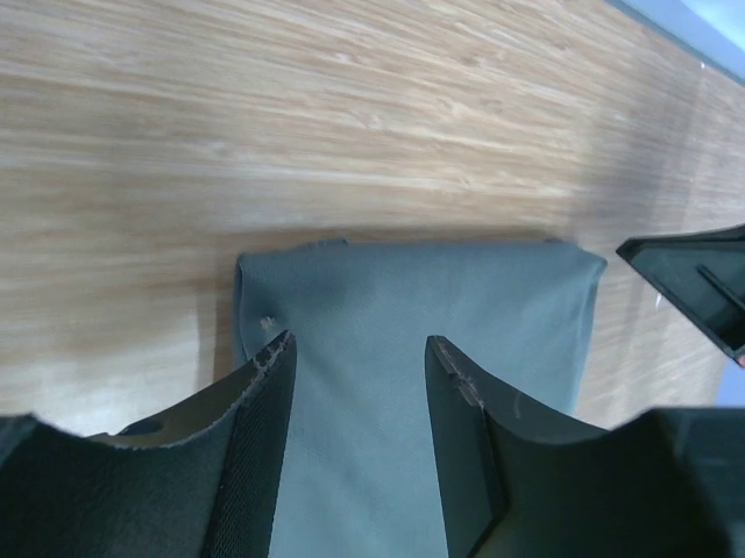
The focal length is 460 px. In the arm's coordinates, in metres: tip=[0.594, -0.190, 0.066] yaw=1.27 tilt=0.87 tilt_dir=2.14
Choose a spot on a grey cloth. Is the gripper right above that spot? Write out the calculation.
Grey cloth: at (361, 305)
Spot straight below the gripper: (317, 315)
Gap right in the image ≈ 0.019 m
Gap up in the image ≈ 0.001 m
Image right, in the arm's axes = (cos(yaw), sin(yaw)) = (cos(1.27), sin(1.27)) = (0.296, 0.955)
Image up, in the arm's axes = (-sin(yaw), cos(yaw)) = (-0.955, 0.296)
Move = gap right × image right + gap up × image up = 0.019 × (0.296, 0.955) + 0.001 × (-0.955, 0.296) = (0.005, 0.018) m
Target = tip + move = (0.594, -0.190) + (0.005, 0.018) = (0.599, -0.172) m
Length of the move = √(0.005² + 0.018²) = 0.019 m
Lined up (within 0.02 m)? 0.019 < 0.02, so yes
